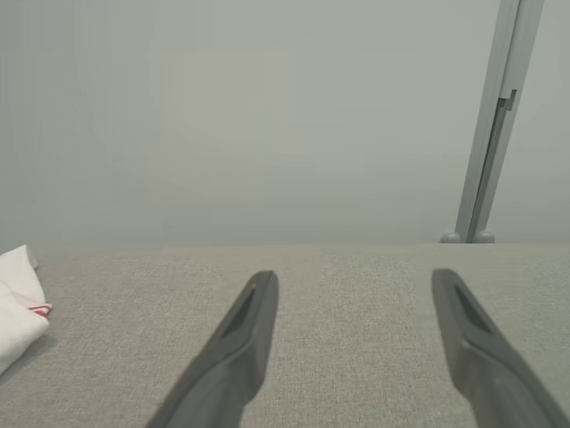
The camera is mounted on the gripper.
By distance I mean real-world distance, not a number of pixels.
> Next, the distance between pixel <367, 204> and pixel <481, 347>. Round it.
64 centimeters
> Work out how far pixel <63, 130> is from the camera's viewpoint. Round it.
69 centimeters
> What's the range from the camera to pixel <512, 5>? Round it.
56 centimeters
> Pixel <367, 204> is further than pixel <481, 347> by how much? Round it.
63 centimeters
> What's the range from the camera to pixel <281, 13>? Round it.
59 centimeters
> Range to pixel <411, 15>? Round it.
58 centimeters
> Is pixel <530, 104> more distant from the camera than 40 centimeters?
yep
